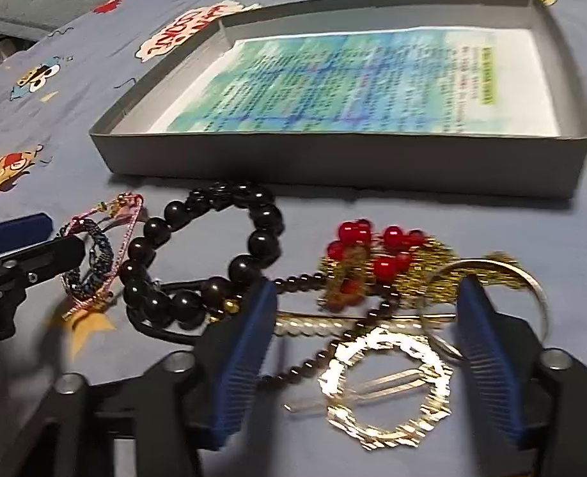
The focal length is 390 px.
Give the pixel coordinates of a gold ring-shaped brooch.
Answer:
(383,394)

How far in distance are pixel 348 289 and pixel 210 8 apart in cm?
46.5

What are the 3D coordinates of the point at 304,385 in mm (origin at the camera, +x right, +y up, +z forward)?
(2, -51, 132)

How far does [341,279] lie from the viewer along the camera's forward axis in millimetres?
149

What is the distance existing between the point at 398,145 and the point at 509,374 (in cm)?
10.8

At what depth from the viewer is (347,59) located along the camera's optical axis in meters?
0.28

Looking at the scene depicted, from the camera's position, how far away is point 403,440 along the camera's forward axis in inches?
4.33

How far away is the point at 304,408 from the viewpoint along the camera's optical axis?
0.13 metres

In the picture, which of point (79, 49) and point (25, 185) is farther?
point (79, 49)

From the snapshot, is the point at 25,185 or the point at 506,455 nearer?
the point at 506,455

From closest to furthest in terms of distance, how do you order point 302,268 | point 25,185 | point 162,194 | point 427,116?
point 302,268
point 427,116
point 162,194
point 25,185

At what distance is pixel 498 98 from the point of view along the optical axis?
0.20 metres

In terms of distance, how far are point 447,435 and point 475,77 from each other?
0.699ft

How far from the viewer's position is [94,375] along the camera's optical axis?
16.5cm

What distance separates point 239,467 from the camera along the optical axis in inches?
4.74

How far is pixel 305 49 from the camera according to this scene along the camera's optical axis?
0.31 meters

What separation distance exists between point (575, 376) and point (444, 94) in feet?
0.64

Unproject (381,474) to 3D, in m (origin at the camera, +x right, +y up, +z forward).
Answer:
(0.024, -0.076, 0.106)
